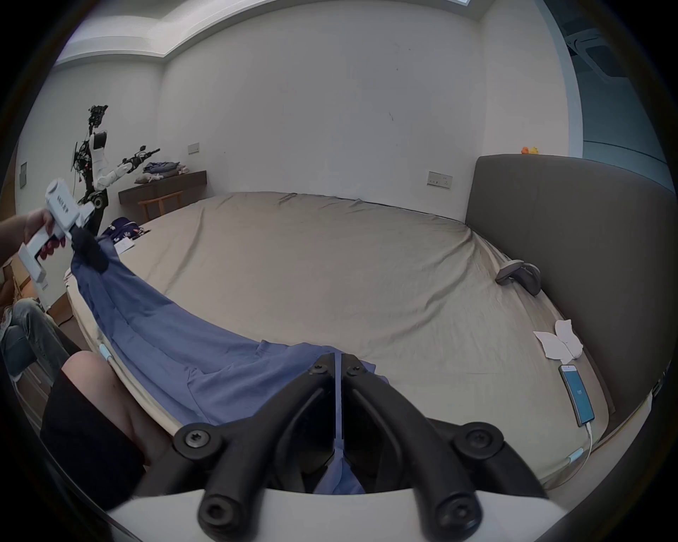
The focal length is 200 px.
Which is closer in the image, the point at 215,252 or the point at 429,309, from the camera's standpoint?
the point at 429,309

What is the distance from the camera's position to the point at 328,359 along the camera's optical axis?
99 millimetres

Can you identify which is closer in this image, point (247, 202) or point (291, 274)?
point (291, 274)

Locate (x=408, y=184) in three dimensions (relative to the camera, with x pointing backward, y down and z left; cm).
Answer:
(-126.5, -61.0, -48.5)

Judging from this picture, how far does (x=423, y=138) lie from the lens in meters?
1.085

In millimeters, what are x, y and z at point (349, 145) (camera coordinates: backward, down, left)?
(-1217, -872, -72)

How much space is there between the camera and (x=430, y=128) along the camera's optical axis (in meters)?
1.038

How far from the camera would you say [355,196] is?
138.6 cm

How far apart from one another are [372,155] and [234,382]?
143.1 cm

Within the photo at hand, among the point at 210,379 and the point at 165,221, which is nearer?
the point at 210,379

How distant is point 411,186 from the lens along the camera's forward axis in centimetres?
126.8

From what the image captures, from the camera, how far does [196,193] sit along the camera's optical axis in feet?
5.172

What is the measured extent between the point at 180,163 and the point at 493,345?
2.613 m

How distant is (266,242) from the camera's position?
0.631 metres

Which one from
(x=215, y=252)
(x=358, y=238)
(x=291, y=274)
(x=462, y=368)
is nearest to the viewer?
(x=462, y=368)

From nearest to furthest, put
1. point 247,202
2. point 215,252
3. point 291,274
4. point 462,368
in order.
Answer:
1. point 462,368
2. point 291,274
3. point 215,252
4. point 247,202

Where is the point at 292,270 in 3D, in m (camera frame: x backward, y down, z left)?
(-0.494, -0.003, 0.116)

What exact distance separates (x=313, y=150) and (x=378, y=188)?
21.62 inches

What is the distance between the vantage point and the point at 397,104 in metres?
1.003

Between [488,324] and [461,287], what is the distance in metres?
0.144

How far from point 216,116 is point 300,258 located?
1.772 metres

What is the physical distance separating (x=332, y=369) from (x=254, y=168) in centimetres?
173.6

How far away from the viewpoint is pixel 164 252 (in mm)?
520
